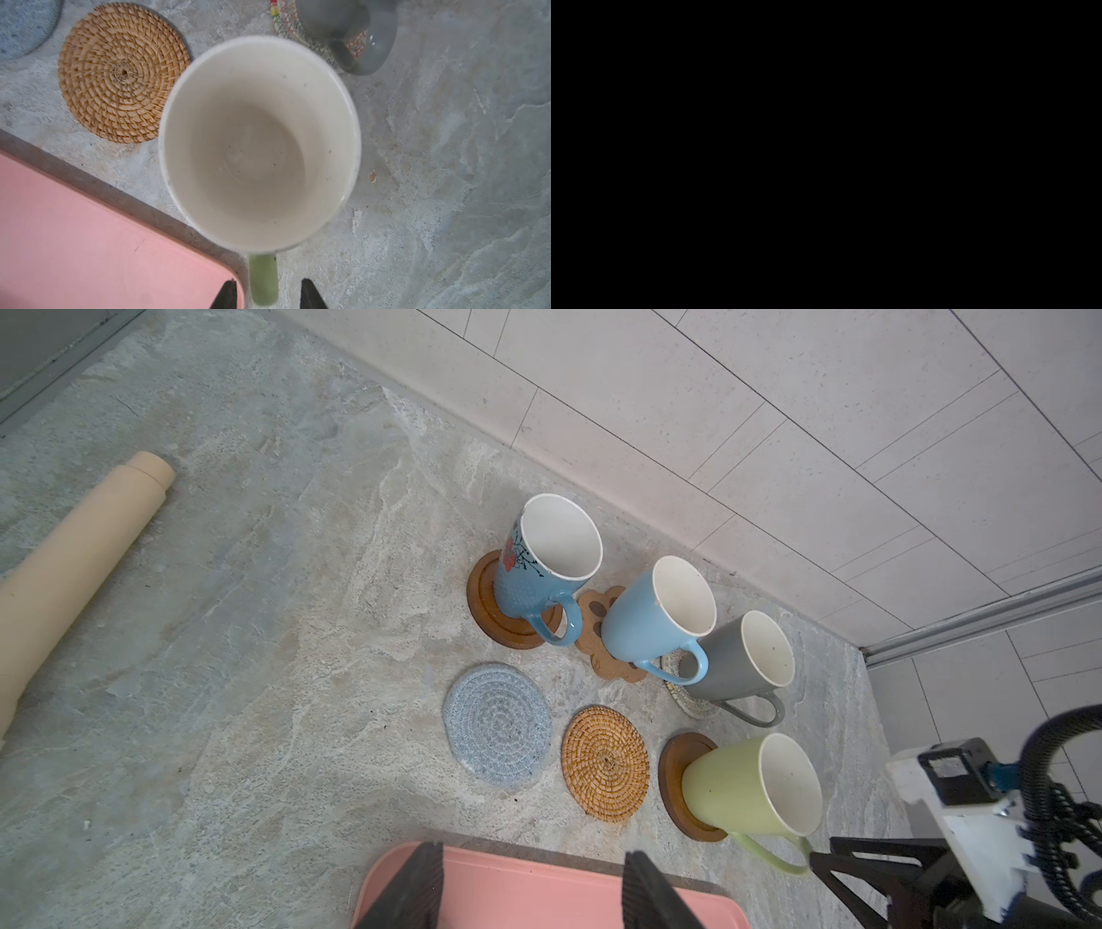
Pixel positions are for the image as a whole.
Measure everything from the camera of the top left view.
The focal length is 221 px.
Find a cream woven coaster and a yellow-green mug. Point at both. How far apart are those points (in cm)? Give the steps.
Cream woven coaster: pixel (285, 20), depth ~ 19.3 cm
Yellow-green mug: pixel (259, 143), depth ~ 19.1 cm
Offset across the image ~ 10.3 cm
Depth offset = 19.3 - 19.1 = 0.2 cm
Straight-line distance = sqrt(offset across the image**2 + depth offset**2) = sqrt(10.3**2 + 0.2**2) = 10.3 cm
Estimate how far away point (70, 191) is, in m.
0.185
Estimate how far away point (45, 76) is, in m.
0.186
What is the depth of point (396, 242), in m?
0.216
